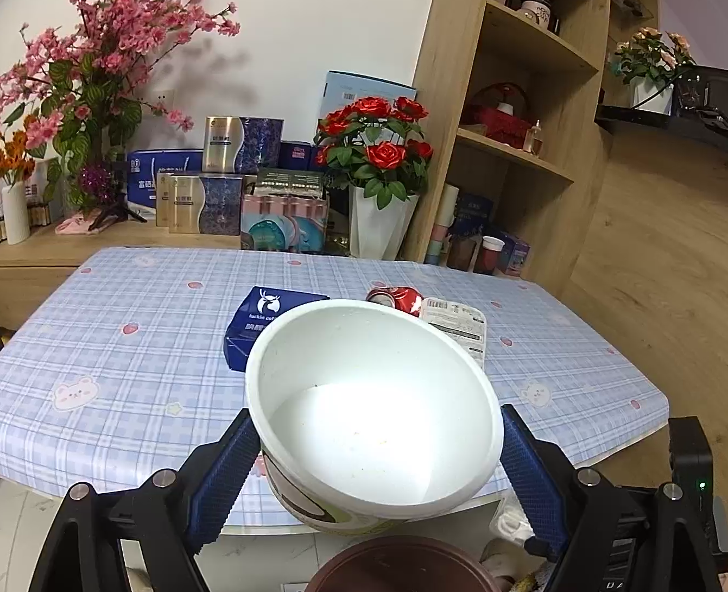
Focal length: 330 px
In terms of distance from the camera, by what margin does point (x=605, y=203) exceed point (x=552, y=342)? Approx. 19.8 cm.
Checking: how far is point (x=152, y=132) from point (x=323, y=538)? Approx. 126.6 cm.
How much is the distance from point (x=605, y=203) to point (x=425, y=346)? Approx. 101.1 cm.
